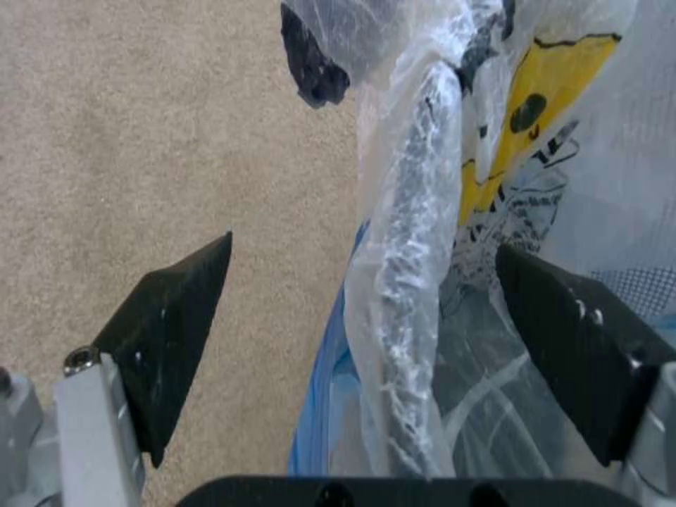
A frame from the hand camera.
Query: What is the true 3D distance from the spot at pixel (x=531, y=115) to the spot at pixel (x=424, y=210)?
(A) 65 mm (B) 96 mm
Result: B
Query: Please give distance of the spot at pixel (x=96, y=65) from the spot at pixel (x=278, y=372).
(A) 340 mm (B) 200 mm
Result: A
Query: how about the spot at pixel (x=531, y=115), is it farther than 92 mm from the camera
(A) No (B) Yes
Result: B
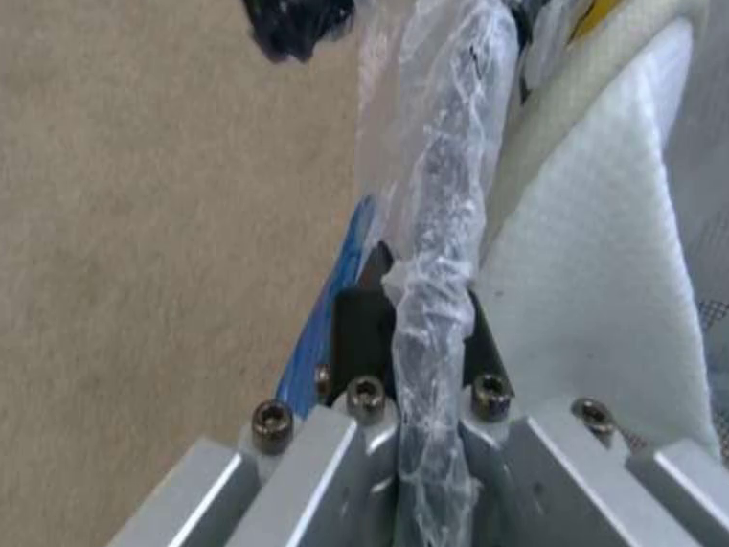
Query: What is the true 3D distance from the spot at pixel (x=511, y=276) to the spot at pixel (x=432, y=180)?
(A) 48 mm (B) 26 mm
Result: A
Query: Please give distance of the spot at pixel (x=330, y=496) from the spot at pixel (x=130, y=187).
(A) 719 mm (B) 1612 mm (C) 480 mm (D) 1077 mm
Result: C
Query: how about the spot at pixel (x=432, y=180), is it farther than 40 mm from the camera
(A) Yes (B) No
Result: A
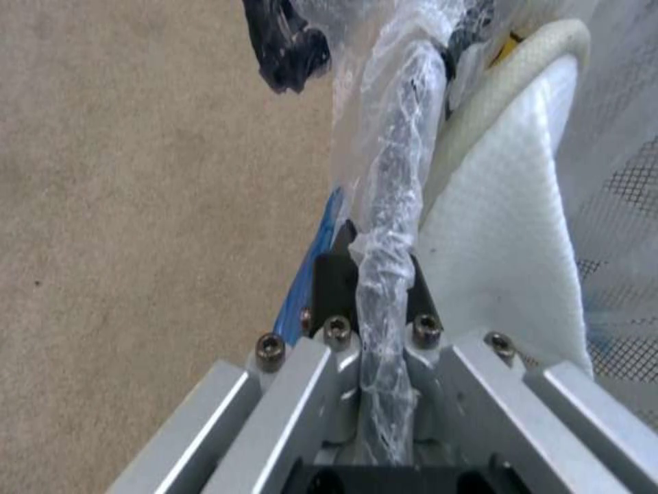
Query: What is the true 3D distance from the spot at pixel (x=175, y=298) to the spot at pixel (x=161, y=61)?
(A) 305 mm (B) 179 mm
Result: A
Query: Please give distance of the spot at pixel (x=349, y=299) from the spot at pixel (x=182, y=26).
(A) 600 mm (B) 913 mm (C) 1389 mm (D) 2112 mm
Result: A
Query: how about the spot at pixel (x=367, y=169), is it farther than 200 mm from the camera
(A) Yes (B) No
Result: B
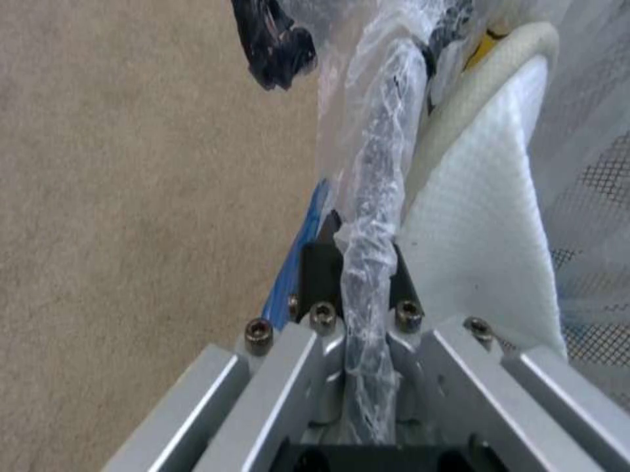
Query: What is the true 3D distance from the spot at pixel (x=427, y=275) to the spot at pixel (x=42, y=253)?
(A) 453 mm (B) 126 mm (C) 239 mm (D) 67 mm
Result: A
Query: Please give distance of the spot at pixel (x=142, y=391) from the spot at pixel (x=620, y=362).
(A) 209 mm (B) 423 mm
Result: B
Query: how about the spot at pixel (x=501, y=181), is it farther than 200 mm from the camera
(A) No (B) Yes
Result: A
